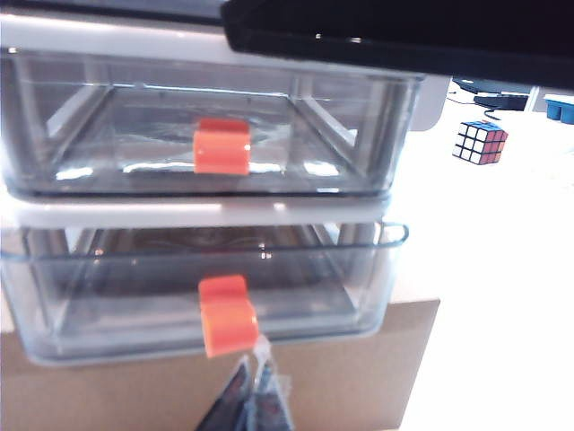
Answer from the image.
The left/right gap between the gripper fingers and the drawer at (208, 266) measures 25 millimeters left.
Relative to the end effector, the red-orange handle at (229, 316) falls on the left.
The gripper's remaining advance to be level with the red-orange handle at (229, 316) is 53 millimeters.
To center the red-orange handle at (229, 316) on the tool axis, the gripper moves 16 millimeters left and 29 millimeters down.
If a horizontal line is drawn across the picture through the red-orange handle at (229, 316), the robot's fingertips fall below it.
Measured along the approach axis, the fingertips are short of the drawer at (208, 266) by 66 millimeters.
